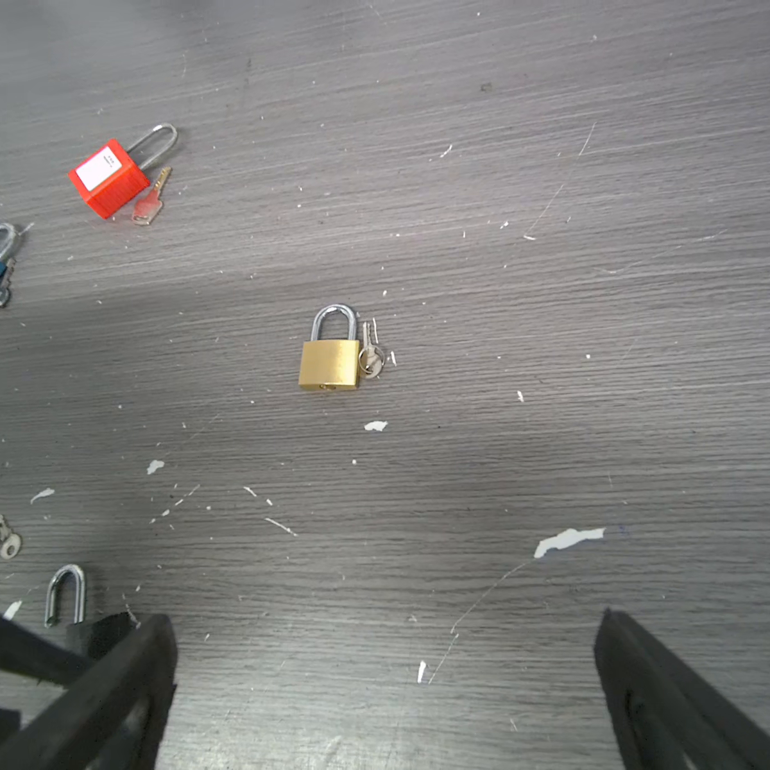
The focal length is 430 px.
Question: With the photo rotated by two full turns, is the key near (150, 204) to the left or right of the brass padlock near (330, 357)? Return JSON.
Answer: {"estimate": "left"}

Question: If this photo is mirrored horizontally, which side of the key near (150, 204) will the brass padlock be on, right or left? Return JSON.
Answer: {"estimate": "left"}

